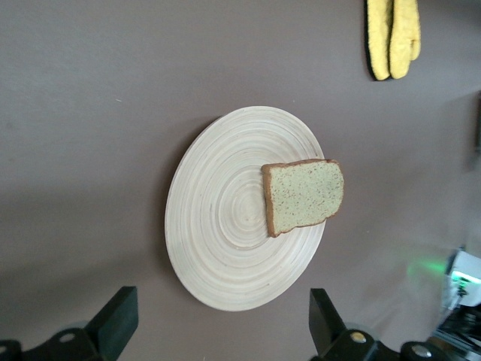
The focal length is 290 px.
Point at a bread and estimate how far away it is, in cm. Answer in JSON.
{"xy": [304, 189], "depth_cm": 46.4}
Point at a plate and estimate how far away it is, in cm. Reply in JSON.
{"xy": [234, 268], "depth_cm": 43.2}
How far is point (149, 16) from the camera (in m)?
0.331
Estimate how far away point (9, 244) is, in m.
0.279
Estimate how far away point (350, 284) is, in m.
0.667
